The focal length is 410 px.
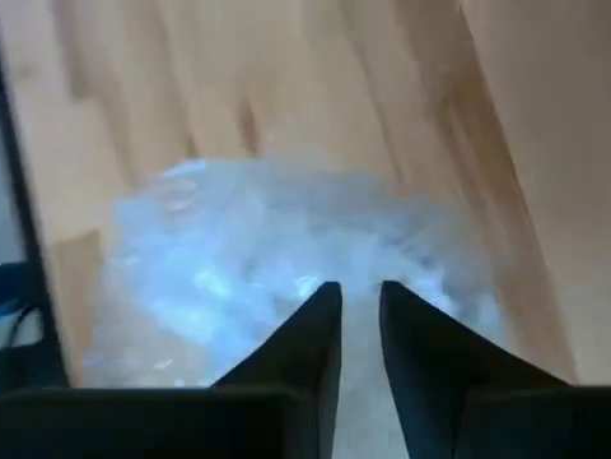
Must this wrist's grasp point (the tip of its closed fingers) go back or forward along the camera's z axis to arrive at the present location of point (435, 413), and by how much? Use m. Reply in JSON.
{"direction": "back", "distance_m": 0.041}

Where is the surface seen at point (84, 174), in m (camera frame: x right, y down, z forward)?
(-0.156, -0.039, 0.298)

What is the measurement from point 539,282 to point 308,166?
5.59 inches

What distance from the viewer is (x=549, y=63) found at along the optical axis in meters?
0.208

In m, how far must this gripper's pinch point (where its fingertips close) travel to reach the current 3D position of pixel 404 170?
0.139

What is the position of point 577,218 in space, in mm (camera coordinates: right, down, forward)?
(139, -6, 203)

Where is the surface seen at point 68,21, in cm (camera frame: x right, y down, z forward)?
(-17.2, -15.1, 30.5)

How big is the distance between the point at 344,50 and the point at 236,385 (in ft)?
0.743

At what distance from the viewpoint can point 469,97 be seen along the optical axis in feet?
0.723

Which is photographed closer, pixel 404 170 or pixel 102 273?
pixel 404 170

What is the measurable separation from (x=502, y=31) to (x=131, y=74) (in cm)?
23.6

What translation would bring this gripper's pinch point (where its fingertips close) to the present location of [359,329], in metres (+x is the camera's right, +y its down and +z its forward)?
(0.016, 0.039, 0.128)

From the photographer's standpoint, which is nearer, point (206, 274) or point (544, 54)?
point (544, 54)

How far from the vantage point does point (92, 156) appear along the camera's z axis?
0.972ft

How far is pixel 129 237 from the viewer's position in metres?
0.286

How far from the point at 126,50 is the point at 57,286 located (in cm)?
17.4

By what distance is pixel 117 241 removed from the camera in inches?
11.36

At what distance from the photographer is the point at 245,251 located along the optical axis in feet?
0.851

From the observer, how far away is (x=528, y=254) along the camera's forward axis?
20.9cm

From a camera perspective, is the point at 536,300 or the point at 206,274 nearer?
the point at 536,300

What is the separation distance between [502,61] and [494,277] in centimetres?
11.6

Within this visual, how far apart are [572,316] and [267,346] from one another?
0.197m

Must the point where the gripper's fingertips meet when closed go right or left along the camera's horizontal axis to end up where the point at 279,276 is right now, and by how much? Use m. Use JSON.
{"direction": "left", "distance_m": 0.031}

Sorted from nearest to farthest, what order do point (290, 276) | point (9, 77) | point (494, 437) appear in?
1. point (494, 437)
2. point (290, 276)
3. point (9, 77)

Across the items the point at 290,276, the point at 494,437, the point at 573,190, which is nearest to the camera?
the point at 494,437

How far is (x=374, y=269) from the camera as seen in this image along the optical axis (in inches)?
9.22

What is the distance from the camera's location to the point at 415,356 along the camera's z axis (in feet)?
0.250
